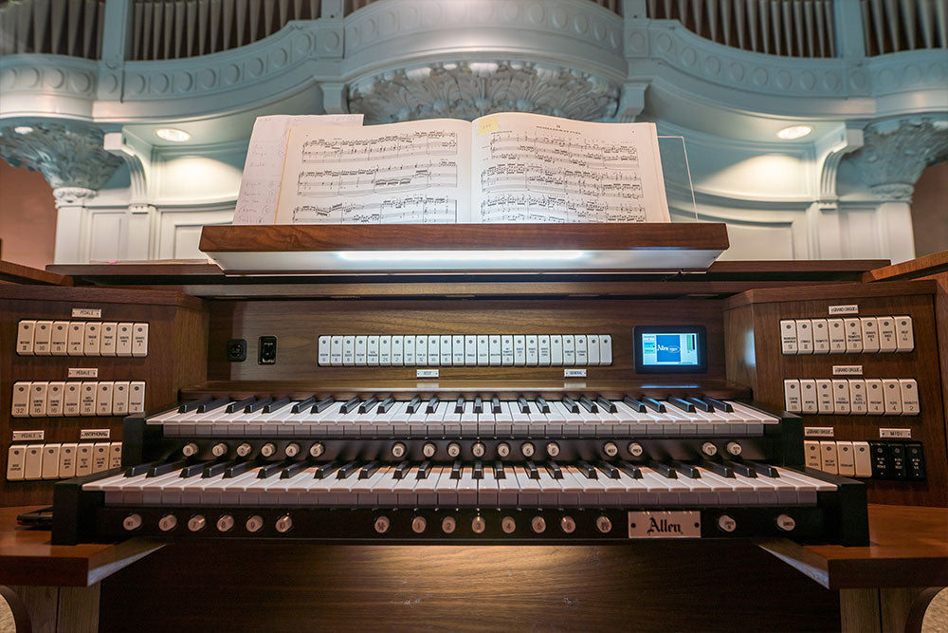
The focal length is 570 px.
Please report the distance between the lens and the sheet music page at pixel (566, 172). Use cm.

87 centimeters

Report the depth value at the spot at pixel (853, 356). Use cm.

80 centimeters

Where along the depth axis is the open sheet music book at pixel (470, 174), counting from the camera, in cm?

87 centimeters

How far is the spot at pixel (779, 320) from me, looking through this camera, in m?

0.81 meters

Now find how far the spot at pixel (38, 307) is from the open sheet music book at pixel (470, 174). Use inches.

25 inches

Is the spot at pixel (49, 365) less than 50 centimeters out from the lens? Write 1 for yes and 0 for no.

0

